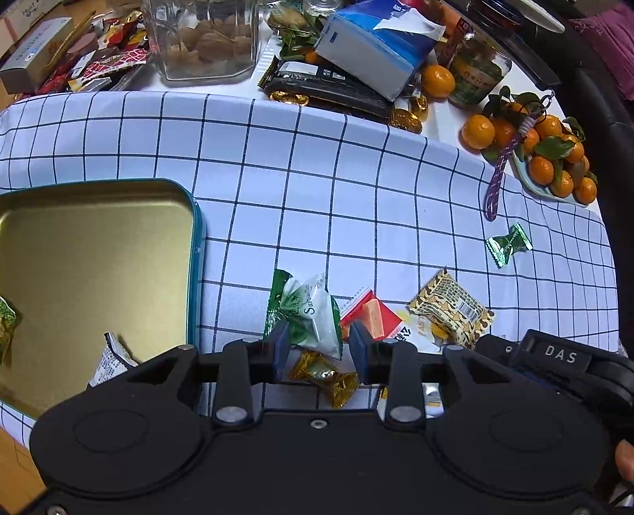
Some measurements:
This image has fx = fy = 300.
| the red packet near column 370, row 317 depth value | 21.8 cm |
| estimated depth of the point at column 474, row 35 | 24.2 cm |
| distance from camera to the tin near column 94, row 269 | 20.1 cm |
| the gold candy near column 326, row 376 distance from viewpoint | 19.8 cm |
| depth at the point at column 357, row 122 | 23.9 cm |
